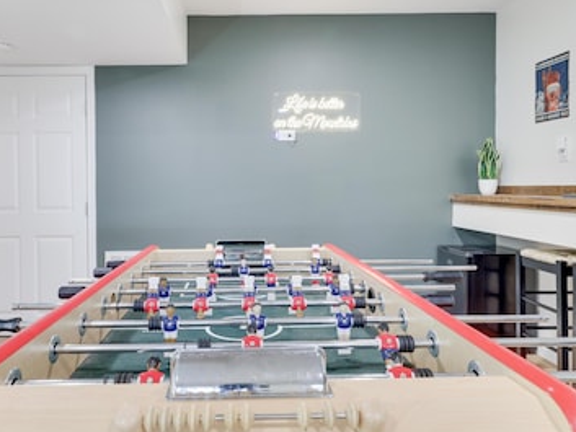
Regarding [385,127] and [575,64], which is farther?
[385,127]

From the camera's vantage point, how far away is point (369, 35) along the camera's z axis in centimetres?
401

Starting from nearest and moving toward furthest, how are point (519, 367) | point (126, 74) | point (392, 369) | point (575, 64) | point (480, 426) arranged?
1. point (480, 426)
2. point (519, 367)
3. point (392, 369)
4. point (575, 64)
5. point (126, 74)

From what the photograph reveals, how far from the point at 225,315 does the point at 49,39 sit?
247 centimetres

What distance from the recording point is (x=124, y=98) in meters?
3.89

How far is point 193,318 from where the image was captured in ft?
5.67

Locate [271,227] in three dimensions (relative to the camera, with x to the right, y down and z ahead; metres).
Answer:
(-0.14, 0.09, 4.04)

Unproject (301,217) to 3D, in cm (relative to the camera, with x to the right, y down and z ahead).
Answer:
(9, 1, 405)

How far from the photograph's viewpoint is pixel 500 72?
13.3ft

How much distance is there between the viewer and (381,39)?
403cm

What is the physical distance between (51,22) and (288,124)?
187 centimetres

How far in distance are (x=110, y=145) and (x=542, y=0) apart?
333cm

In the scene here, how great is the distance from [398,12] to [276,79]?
1109 mm

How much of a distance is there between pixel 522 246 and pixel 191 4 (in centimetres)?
306

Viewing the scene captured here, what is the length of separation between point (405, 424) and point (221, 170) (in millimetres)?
3434

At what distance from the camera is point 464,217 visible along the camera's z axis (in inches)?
153

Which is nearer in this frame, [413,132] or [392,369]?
[392,369]

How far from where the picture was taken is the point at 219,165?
3970mm

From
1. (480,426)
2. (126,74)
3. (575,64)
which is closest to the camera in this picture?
(480,426)

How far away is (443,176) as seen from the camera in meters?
4.11

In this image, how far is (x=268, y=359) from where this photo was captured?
0.77m

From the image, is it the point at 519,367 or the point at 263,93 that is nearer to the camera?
the point at 519,367

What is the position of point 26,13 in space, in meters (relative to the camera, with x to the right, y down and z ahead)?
(-1.48, -1.15, 2.68)
